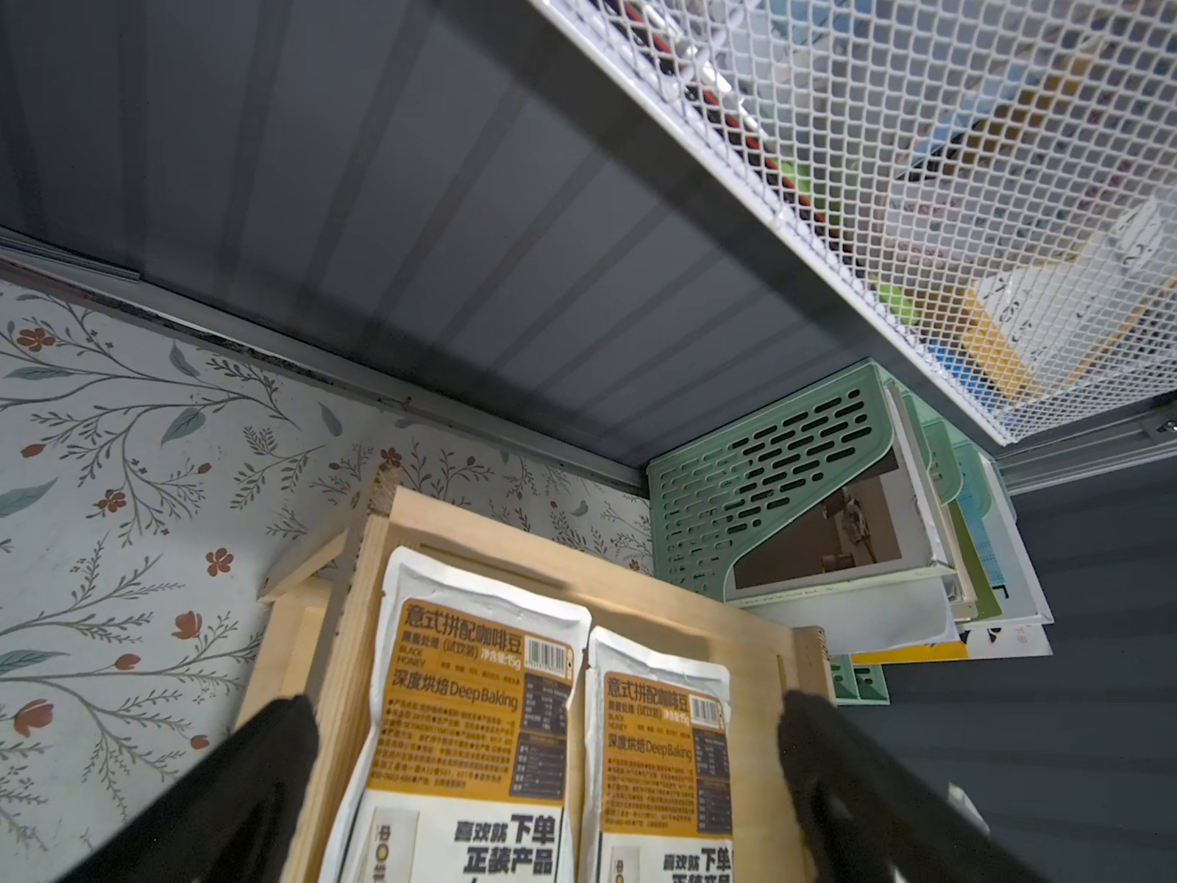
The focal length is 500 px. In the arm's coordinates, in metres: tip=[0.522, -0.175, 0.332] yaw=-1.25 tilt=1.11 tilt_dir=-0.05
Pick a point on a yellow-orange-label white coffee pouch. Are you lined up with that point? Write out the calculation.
Yellow-orange-label white coffee pouch: at (454, 798)
Going straight down, the gripper lands at: (380, 729)
Error right in the picture ≈ 0.029 m
Error up in the picture ≈ -0.018 m
Picture right, in the arm's axes = (cos(yaw), sin(yaw)) = (cos(-1.25), sin(-1.25)) = (0.315, -0.949)
Picture up, in the arm's axes = (-sin(yaw), cos(yaw)) = (0.949, 0.315)
Move = error right × picture right + error up × picture up = 0.029 × (0.315, -0.949) + (-0.018) × (0.949, 0.315) = (-0.008, -0.033) m
New position = tip + move = (0.522, -0.175) + (-0.008, -0.033) = (0.514, -0.208) m
Distance to move = √((-0.008)² + (-0.033)²) = 0.034 m
Lined up (within 0.02 m)? 0.034 ≥ 0.02, so no
